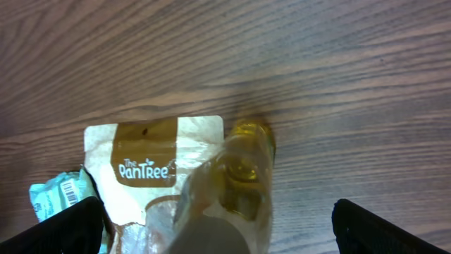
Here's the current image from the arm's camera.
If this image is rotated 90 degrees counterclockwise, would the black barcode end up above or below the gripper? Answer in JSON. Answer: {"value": "below"}
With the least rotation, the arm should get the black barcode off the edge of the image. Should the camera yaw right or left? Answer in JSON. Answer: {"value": "right"}
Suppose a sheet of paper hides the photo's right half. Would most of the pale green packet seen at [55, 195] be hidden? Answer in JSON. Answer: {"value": "no"}
